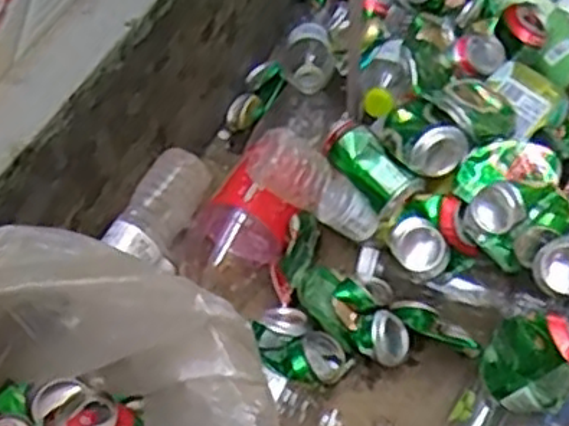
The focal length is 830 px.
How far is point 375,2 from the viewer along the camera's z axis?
1.066 metres

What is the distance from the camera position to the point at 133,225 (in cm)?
84.0

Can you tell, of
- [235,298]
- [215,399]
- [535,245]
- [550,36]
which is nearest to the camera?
[215,399]

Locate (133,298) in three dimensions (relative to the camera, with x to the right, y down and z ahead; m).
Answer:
(-0.096, 0.054, 0.532)

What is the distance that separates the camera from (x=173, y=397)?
55.7 cm

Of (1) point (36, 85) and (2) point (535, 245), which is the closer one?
(1) point (36, 85)

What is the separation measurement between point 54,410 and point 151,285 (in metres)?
0.226

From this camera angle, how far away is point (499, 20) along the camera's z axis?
3.256 feet

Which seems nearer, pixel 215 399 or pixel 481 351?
pixel 215 399

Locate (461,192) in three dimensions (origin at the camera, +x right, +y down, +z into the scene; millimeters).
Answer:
(188, -22, 874)

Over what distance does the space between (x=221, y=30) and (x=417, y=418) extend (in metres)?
0.469

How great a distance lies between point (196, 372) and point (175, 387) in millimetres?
18

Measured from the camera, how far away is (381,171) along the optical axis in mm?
888

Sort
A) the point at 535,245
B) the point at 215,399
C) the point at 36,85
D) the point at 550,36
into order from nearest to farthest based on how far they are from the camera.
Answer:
the point at 215,399
the point at 36,85
the point at 535,245
the point at 550,36

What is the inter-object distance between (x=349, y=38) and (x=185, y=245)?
30.9cm

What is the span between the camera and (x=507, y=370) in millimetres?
813

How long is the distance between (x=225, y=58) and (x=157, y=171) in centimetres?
17.5

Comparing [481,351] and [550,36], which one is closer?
[481,351]

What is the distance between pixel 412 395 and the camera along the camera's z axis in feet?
2.911

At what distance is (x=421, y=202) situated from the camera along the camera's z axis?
0.889 meters

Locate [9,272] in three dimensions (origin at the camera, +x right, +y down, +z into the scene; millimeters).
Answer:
(-166, 36, 509)

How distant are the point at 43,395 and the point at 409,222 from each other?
40.0 cm

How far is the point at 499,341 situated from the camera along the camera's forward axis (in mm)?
819
